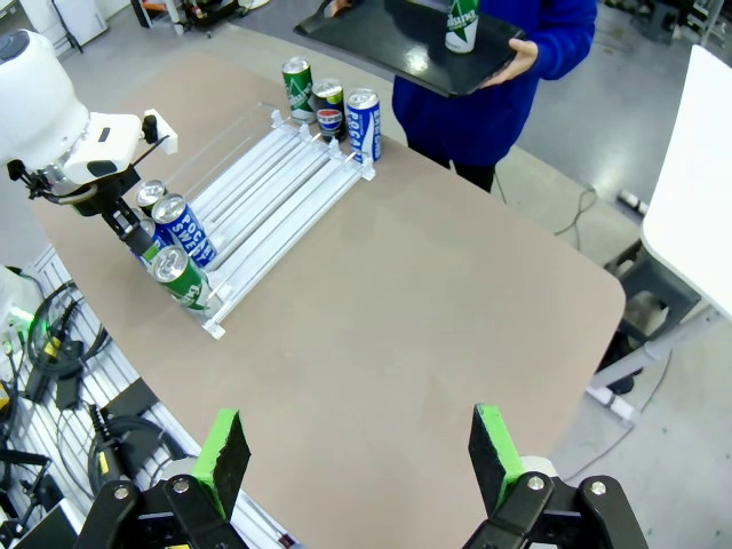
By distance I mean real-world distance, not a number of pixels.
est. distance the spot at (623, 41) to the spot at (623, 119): 1.159 m
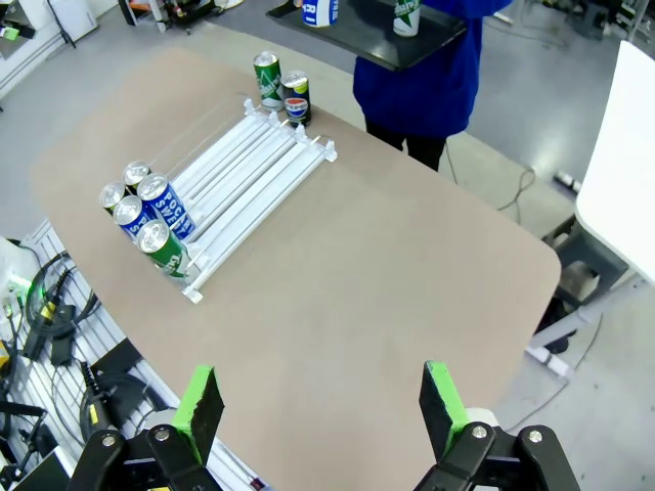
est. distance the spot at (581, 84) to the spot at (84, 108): 3.764 m
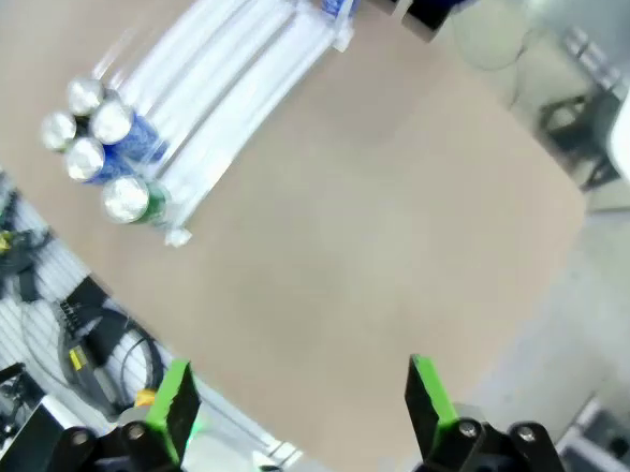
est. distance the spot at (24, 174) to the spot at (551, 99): 1.905 m
